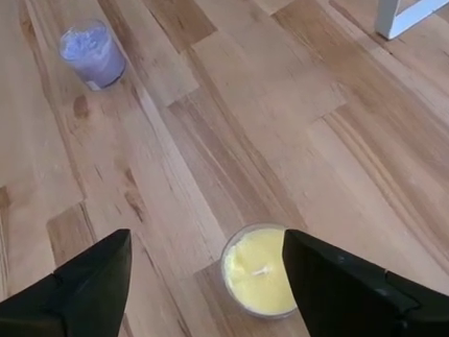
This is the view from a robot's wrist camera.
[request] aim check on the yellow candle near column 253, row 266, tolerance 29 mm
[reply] No.
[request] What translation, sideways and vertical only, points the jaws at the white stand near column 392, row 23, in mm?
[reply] 143 mm right, 81 mm up.
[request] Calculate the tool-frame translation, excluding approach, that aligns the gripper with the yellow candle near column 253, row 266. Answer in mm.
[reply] 29 mm right, 55 mm down.
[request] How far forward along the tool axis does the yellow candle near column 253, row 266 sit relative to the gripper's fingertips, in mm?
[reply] 67 mm.
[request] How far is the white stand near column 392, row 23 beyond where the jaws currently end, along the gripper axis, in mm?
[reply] 177 mm.
